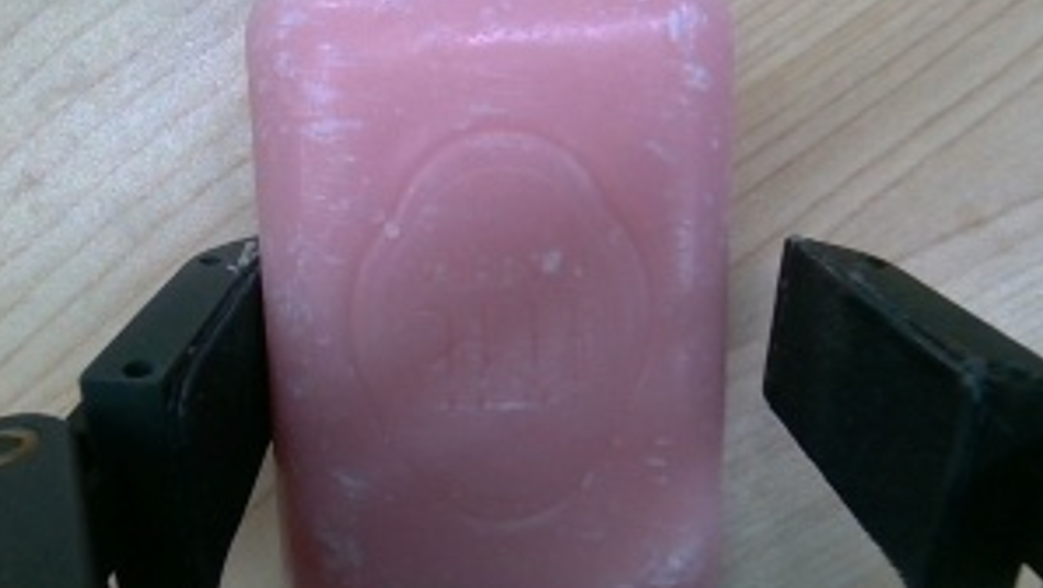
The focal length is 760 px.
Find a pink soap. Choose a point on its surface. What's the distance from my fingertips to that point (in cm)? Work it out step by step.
Where the fingertips would meet: at (519, 290), depth ≈ 11.2 cm
Pink soap: at (491, 99), depth ≈ 6.8 cm
Ahead = object depth − fingertip depth = 6.8 − 11.2 = -4.4 cm
Right of the fingertips ≈ -0.6 cm
Down from the fingertips ≈ -1.8 cm
Total distance = √(ahead² + right² + down²) = √((-4.4)² + (-0.6)² + (-1.8)²) = 4.8 cm
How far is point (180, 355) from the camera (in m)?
0.066
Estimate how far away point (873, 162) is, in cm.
10.8
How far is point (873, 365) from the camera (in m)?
0.075
